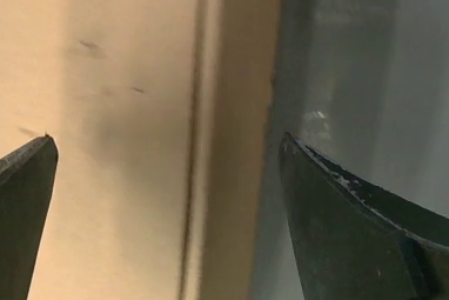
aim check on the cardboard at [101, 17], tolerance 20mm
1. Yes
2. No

2. No

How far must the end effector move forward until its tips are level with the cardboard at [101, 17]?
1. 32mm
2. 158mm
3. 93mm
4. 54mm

1. 32mm

